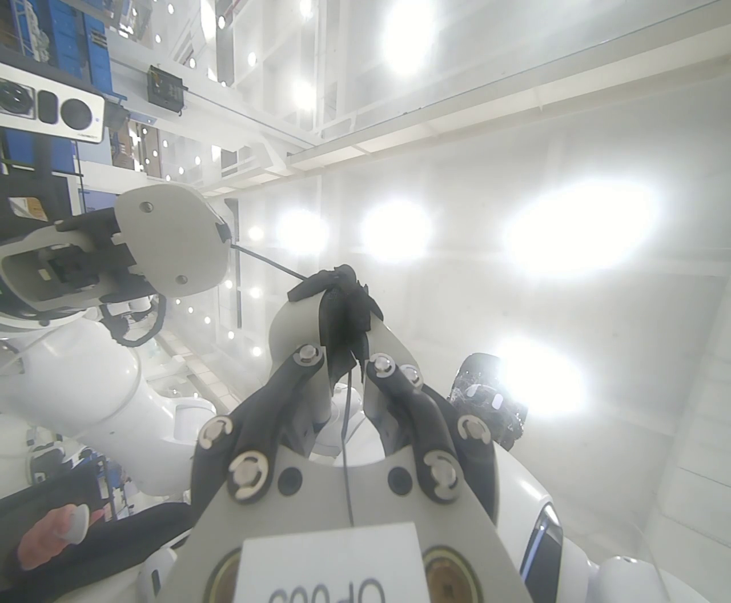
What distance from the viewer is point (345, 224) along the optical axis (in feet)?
16.176

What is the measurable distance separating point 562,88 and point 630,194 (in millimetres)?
1393

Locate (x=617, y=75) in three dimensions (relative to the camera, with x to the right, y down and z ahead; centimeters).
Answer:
(263.2, -222.4, 252.3)

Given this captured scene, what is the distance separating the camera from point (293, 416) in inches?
3.24

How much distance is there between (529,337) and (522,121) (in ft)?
9.550

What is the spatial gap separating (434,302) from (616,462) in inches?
129.12

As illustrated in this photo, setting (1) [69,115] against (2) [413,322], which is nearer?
(1) [69,115]

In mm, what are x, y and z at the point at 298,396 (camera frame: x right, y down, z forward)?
(-18, 32, 85)

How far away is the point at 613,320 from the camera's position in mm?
3342

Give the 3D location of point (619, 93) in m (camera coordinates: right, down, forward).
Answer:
(2.825, -2.169, 2.679)

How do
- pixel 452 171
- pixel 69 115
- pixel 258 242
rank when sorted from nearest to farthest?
pixel 69 115 → pixel 452 171 → pixel 258 242

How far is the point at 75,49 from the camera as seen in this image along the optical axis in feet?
11.207

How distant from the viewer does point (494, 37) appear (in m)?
2.968

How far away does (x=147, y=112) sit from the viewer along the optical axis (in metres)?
4.167

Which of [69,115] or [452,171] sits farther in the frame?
[452,171]

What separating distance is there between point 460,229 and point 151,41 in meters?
5.825

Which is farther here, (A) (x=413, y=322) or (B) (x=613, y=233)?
(A) (x=413, y=322)

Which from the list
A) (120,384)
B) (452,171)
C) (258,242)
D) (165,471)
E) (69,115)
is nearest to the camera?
(69,115)

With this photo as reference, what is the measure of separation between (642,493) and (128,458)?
18.894ft

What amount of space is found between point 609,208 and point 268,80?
5864 millimetres

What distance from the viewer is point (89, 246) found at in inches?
5.07

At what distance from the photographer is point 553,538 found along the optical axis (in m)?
0.309

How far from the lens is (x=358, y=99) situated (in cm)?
422.5
